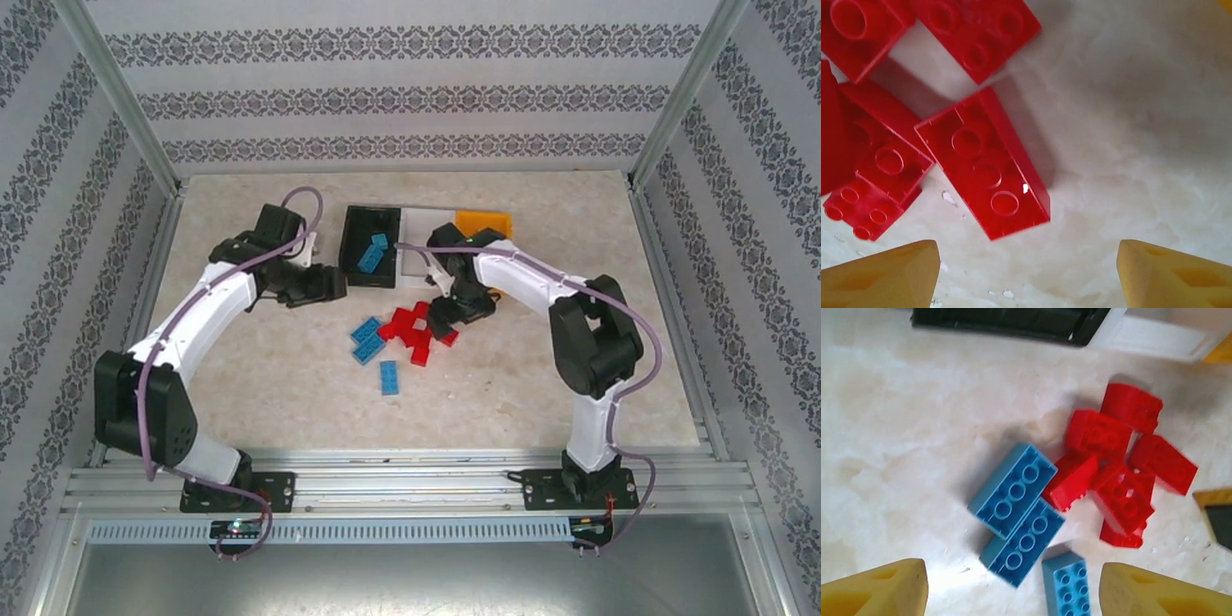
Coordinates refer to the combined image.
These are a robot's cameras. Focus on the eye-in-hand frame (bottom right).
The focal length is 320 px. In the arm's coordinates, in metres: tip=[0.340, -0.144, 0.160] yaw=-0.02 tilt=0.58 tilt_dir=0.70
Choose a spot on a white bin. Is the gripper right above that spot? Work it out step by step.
White bin: at (1173, 309)
Spot straight below the gripper: (921, 492)
Gap right in the image ~ 0.222 m
Gap up in the image ~ 0.154 m
Image right, in the arm's axes = (cos(yaw), sin(yaw)) = (cos(-0.02), sin(-0.02)) = (1.000, -0.020)
Image up, in the arm's axes = (-sin(yaw), cos(yaw)) = (0.020, 1.000)
Move = gap right * image right + gap up * image up = 0.222 * (1.000, -0.020) + 0.154 * (0.020, 1.000) = (0.225, 0.150) m
Goal = tip + move = (0.340, -0.144) + (0.225, 0.150) = (0.565, 0.006) m
Length of the move = sqrt(0.225**2 + 0.150**2) = 0.270 m
Lined up (within 0.02 m)? 0.270 >= 0.02, so no
